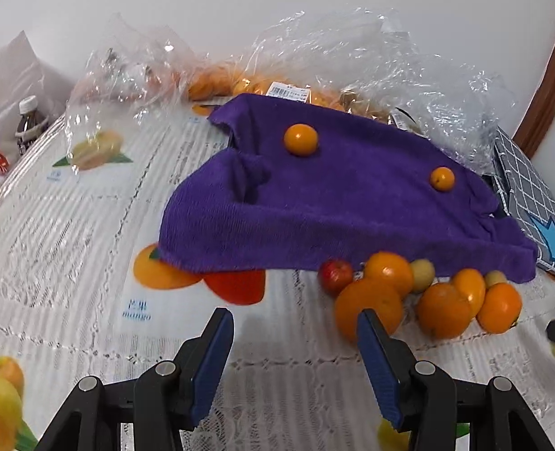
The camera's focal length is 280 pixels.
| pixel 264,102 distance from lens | 11.8 in |
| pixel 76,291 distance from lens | 5.3 in |
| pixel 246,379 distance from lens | 4.9 in |
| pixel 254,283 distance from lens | 6.6 in |
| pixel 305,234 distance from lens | 6.6 in |
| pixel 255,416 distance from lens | 4.4 in |
